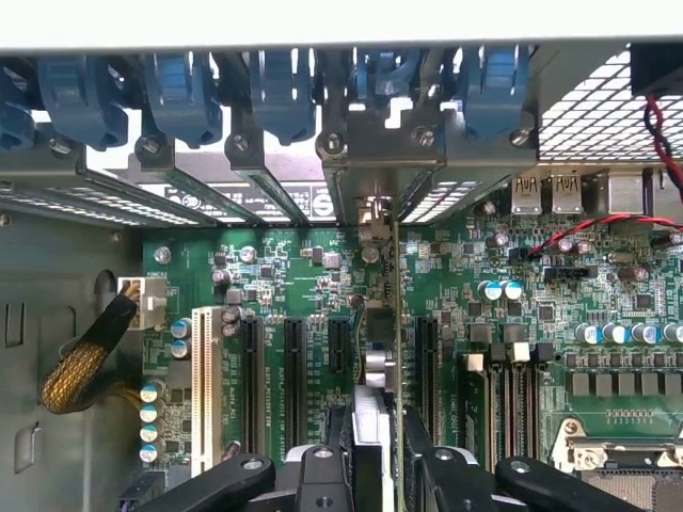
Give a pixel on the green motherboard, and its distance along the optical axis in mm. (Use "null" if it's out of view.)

311,288, 202 millimetres

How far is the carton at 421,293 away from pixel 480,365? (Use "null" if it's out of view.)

null

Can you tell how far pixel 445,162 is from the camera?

92 millimetres

